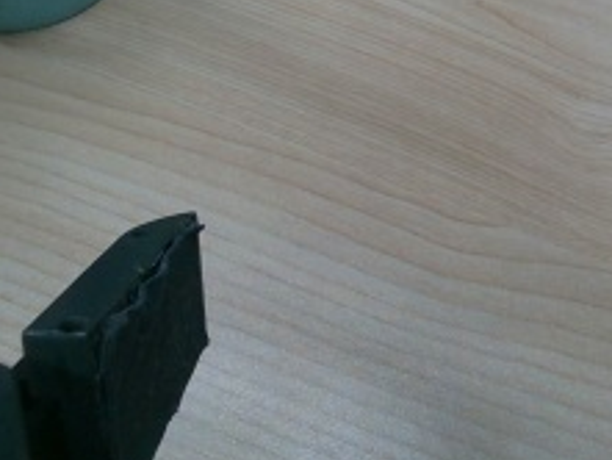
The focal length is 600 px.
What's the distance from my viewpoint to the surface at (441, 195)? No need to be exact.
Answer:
approximately 17 cm
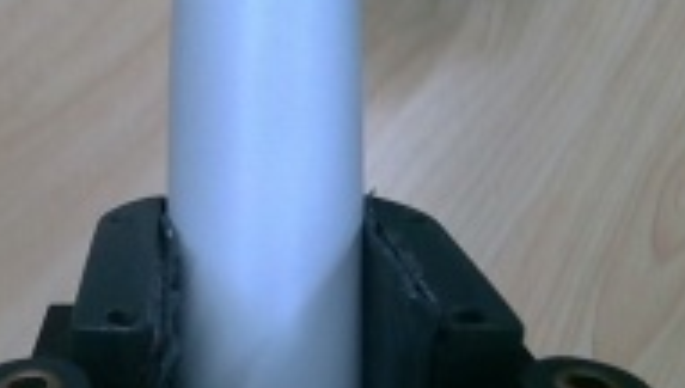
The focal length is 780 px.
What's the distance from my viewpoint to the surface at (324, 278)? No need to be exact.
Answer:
approximately 9 cm
